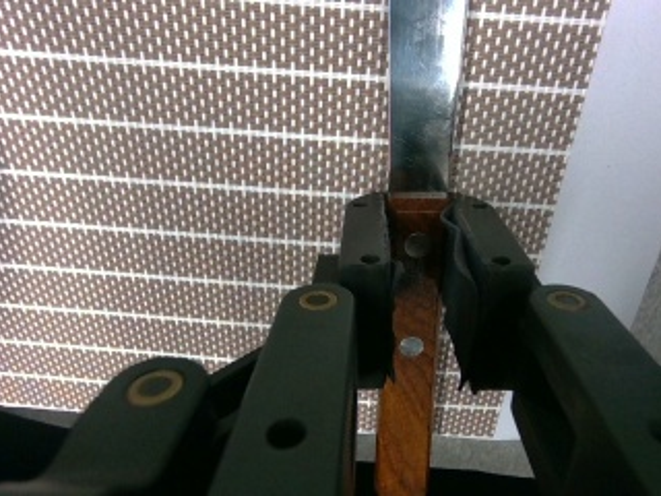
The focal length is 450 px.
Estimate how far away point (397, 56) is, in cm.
8.8
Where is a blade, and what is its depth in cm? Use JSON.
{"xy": [428, 21], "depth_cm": 8.0}
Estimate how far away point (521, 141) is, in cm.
9.8
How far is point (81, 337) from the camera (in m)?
0.126
